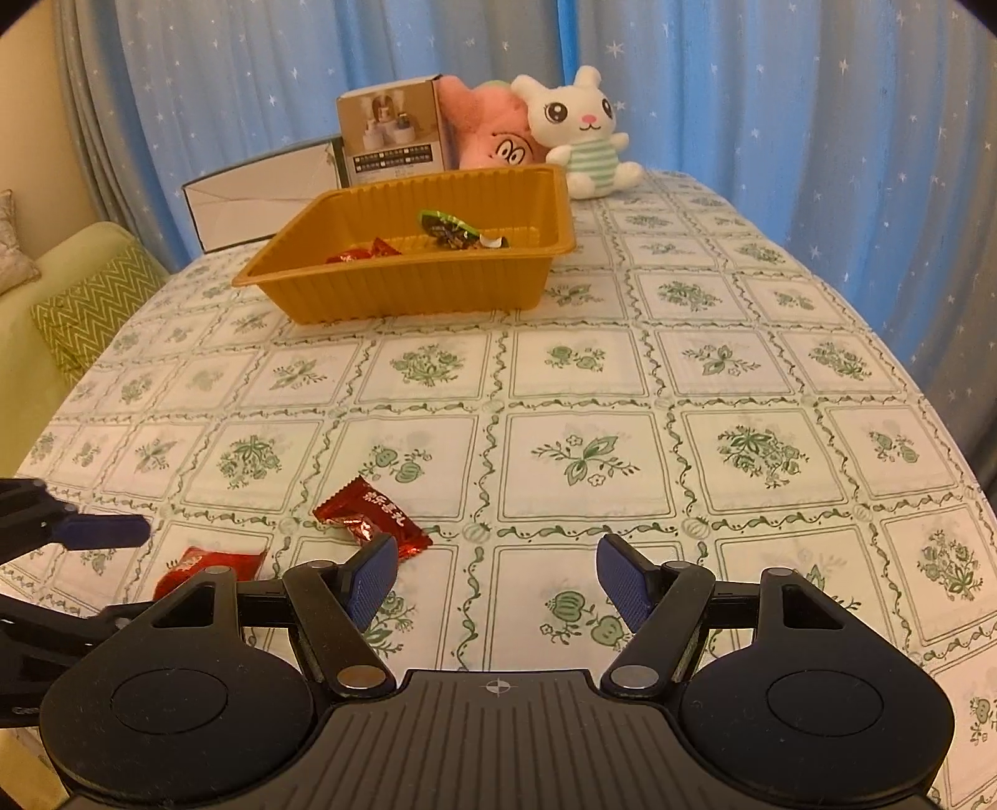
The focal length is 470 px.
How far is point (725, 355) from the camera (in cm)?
28.9
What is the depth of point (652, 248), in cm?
41.3
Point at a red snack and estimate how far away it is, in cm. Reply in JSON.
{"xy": [358, 507], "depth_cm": 21.4}
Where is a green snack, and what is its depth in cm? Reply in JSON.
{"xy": [452, 232], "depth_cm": 41.6}
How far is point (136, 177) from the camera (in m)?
0.96
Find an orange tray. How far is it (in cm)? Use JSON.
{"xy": [524, 206], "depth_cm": 44.4}
